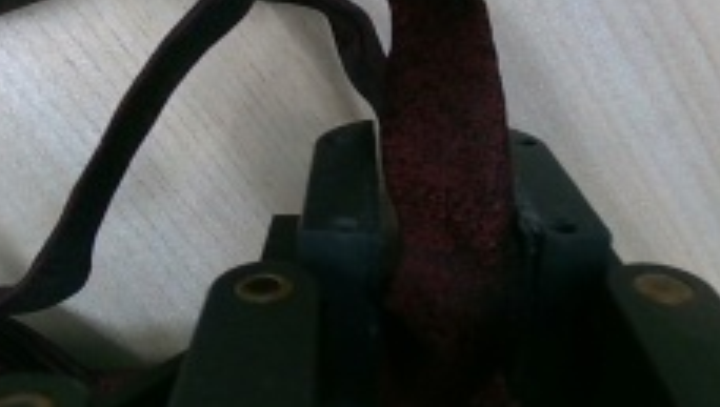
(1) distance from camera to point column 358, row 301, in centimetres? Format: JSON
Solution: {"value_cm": 7.6}
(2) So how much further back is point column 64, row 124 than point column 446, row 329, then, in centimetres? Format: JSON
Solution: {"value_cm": 3.4}
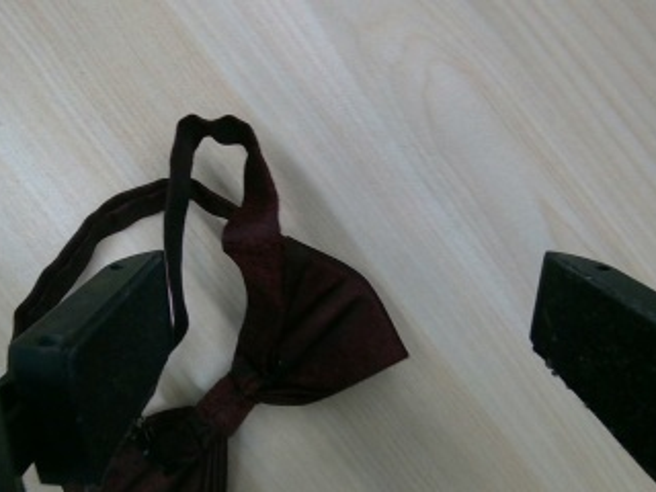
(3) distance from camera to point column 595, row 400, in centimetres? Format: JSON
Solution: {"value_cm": 8.2}
